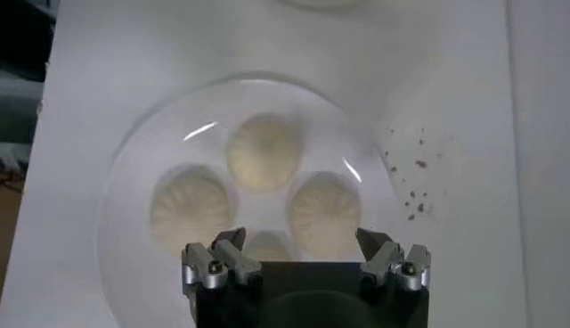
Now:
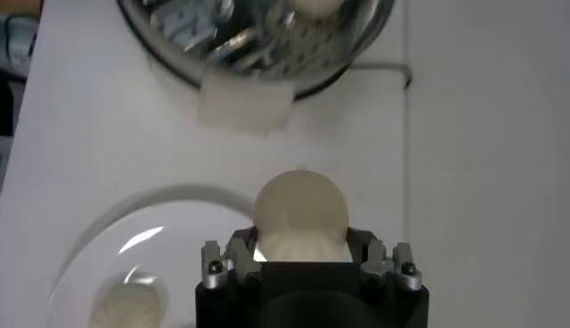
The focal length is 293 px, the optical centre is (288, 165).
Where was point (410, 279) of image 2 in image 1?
on the gripper
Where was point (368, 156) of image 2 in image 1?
[466, 49]
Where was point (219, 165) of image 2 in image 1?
[291, 49]
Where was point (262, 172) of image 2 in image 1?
[342, 60]
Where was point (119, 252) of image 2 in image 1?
[180, 141]
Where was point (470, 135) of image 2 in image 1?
out of view
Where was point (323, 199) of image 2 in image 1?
out of view
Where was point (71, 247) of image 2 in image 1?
[124, 135]
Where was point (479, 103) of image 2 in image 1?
out of view
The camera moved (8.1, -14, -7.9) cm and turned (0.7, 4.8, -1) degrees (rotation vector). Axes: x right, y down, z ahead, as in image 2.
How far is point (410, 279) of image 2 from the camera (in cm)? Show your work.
Match in image 1: it moves with the camera, so can't triangulate
Depth ≈ 14.5 cm
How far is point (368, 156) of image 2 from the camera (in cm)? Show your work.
Match in image 1: (466, 49)
Lens distortion: small
Corrected for the turn = (466, 49) rotated by (-0.7, -4.8, 1) degrees = (435, 61)
Disparity in y = 61 − 156 = -95 px
Pixels from centre = 61 − 165 = -104 px
Depth = (focal length × move down − pixels from centre × move ahead) / disparity = (293 × (-14) − (-104) × (-7.9)) / (-95) = (-4102 − 821.6) / (-95) = -4923.6 / (-95) = 51.8 cm
